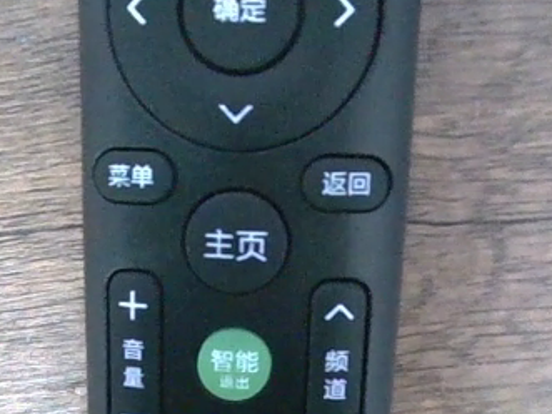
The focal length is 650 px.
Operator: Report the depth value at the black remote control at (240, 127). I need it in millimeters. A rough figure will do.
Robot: 71
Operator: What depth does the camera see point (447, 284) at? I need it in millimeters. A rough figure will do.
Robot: 90
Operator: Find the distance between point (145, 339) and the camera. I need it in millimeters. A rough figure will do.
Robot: 75
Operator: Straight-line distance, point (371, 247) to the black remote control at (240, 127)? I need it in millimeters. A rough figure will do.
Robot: 20
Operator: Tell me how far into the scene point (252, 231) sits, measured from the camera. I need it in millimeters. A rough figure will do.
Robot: 72
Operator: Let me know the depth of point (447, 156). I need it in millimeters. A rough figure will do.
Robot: 88
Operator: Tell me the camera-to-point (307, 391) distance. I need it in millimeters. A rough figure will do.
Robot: 75
